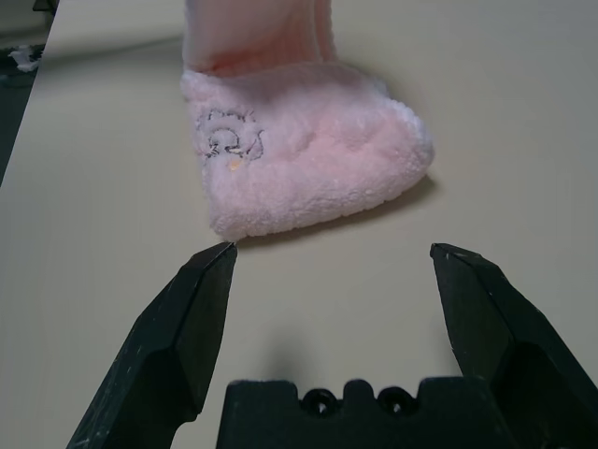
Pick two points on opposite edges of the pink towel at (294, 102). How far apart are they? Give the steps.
Real size ≈ 13.3 cm
Edges: (193, 124), (383, 84)
Size in the image = √((383 − 193)² + (124 − 84)²) = 194 px
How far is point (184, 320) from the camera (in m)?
0.08
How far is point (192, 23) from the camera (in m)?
0.26
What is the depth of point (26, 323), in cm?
16.5
